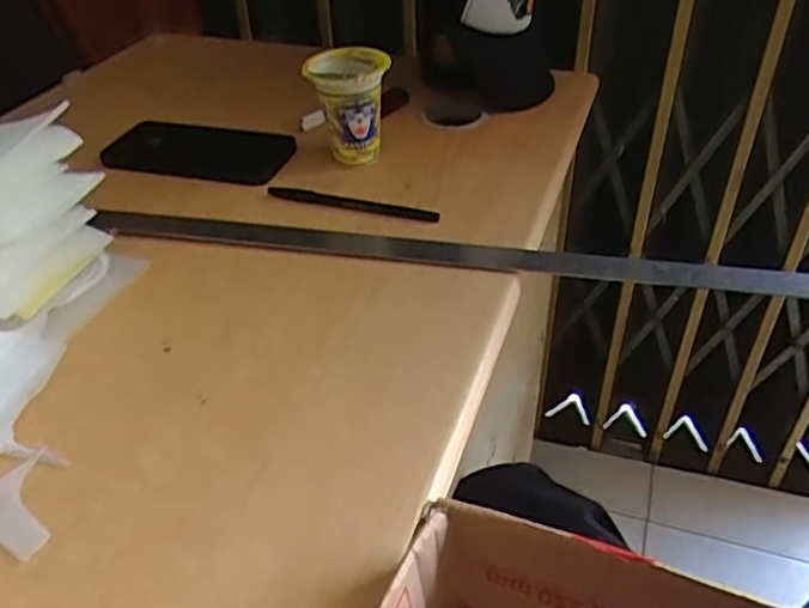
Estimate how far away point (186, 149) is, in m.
0.61
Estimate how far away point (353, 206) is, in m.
0.54
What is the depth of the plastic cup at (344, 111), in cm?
56.9
